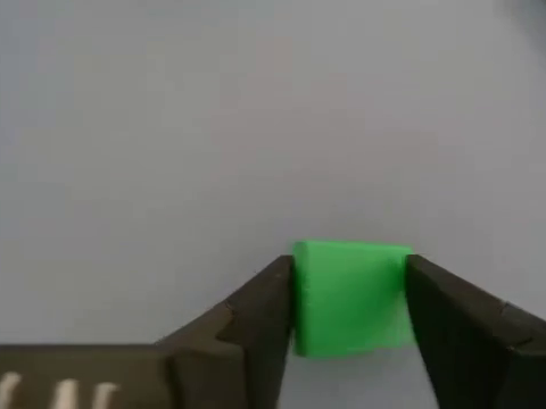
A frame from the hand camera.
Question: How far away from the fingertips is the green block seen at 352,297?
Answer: 1.3cm

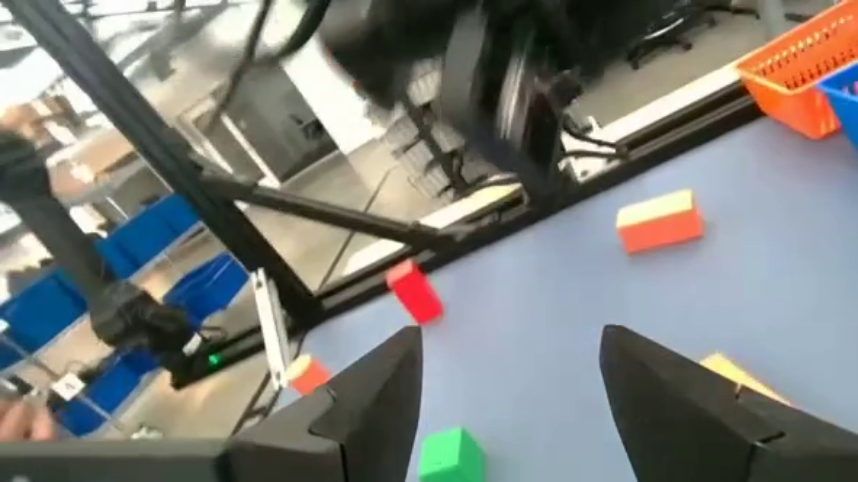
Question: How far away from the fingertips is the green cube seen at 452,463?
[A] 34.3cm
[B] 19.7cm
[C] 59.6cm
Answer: B

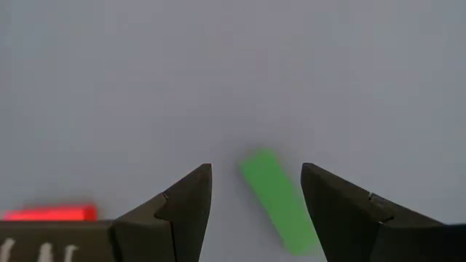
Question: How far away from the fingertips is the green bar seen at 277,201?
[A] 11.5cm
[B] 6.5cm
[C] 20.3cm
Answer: B

